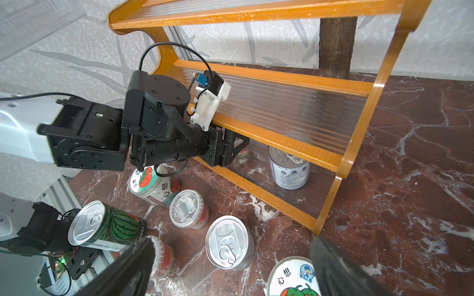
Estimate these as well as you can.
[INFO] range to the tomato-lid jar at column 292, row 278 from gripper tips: 6.6 inches
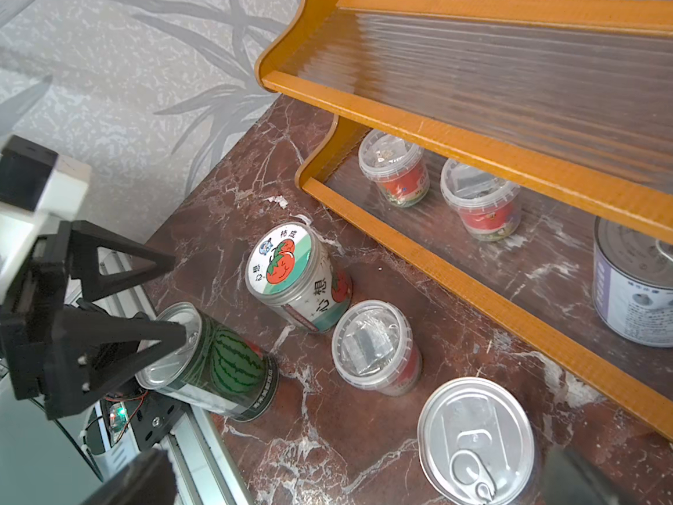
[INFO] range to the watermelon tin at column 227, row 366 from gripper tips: 11.9 inches
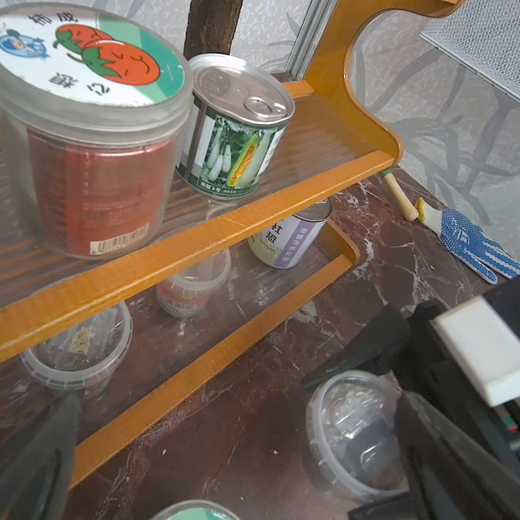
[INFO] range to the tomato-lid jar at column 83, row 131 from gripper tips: 4.1 inches
